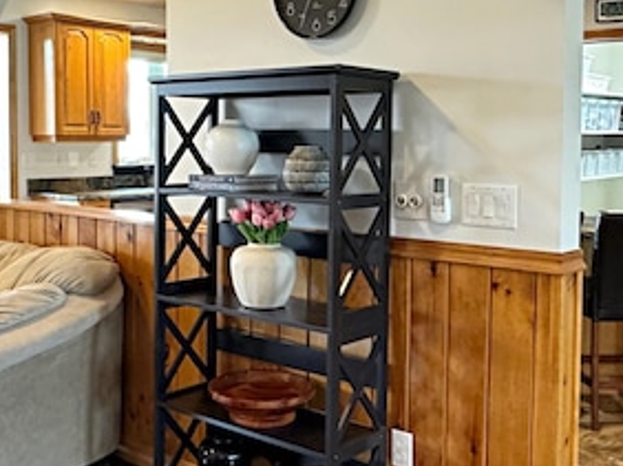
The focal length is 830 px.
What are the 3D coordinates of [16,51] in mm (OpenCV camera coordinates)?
(-1887, -1160, 5180)

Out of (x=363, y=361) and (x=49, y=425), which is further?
(x=49, y=425)

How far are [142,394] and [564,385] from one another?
180 cm

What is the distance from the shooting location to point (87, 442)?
3252mm

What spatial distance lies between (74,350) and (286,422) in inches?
38.9

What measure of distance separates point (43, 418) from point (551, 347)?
1.84 meters

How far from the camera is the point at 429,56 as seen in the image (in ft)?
8.03

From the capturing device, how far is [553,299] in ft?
7.43

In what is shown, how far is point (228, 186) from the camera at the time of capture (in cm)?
258

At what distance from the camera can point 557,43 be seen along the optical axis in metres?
2.22

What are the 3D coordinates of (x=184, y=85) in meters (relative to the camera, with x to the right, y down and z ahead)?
(-0.42, -0.49, 2.70)

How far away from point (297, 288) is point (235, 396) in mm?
436

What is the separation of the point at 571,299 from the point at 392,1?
1019 mm

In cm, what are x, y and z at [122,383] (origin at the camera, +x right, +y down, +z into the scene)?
(-79, 62, 348)

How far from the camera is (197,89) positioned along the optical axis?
268cm

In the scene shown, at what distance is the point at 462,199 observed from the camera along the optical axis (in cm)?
242

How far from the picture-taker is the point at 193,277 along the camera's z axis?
3187 millimetres

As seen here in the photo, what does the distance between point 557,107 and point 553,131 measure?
0.07 meters

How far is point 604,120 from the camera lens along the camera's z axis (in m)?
6.67

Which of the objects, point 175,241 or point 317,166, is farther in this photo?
point 175,241
